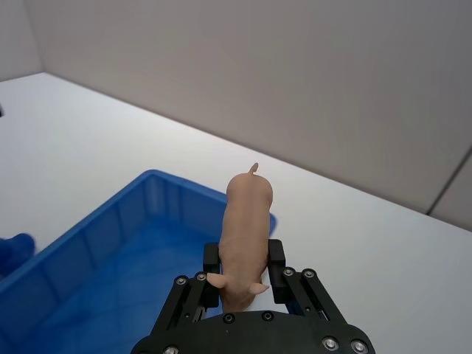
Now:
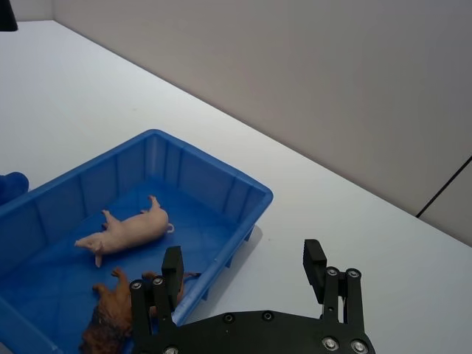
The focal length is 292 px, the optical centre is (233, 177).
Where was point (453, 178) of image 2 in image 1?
[457, 171]
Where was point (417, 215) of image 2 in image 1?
[427, 213]
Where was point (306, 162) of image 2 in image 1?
[307, 176]
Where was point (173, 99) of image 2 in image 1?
[168, 133]
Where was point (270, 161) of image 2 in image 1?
[270, 180]
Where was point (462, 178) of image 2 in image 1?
[467, 170]
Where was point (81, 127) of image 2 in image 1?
[82, 176]
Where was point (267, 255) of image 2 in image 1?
hidden
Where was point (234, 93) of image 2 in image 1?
[226, 117]
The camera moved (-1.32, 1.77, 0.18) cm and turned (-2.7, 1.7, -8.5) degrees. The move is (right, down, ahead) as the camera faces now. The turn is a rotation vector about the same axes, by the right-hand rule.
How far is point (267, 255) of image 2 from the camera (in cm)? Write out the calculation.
Match in image 1: hidden, so can't triangulate
Estimated depth ≈ 35.0 cm
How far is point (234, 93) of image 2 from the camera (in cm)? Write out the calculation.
Match in image 1: (226, 117)
Lens distortion: small
With the camera's turn undone = (226, 117) rotated by (2.7, -1.7, 8.5) degrees = (227, 101)
Parallax in y = 101 - 93 = 8 px, too small to triangulate
Estimated depth ≈ 56.6 cm
